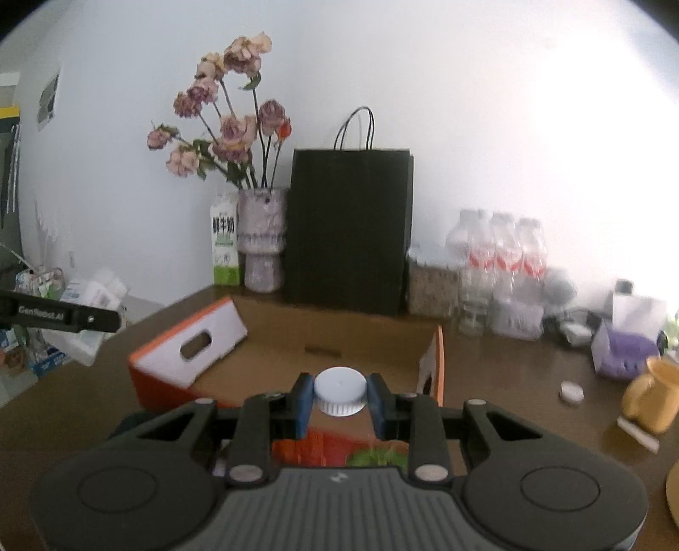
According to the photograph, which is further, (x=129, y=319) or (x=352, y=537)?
(x=129, y=319)

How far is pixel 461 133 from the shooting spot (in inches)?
22.67

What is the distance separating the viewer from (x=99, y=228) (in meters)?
1.036

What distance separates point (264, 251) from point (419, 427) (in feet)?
2.182

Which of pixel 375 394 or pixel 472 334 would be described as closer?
pixel 375 394

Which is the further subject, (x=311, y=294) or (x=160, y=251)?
(x=160, y=251)

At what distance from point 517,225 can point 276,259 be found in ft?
1.810

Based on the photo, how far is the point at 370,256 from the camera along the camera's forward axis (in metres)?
0.619

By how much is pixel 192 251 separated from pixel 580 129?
112.1cm

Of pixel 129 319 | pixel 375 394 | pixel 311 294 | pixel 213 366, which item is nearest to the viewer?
pixel 375 394

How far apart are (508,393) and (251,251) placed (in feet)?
1.918

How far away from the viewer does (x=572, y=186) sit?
52.8 centimetres

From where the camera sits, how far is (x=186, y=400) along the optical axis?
26.6 cm

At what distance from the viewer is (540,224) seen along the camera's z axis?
563 millimetres

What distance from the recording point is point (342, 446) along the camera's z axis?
0.781ft

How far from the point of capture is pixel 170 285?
98.6 cm

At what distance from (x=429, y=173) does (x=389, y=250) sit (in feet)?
0.697

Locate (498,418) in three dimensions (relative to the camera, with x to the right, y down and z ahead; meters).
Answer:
(0.045, 0.032, 0.078)

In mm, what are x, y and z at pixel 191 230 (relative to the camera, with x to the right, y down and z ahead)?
(-460, -233, 880)

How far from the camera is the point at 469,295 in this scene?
1.936 feet

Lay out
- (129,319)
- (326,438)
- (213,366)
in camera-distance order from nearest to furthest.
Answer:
(326,438) → (213,366) → (129,319)

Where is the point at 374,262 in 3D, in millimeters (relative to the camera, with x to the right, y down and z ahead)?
(66, -85, 620)

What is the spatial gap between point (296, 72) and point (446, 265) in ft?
1.960
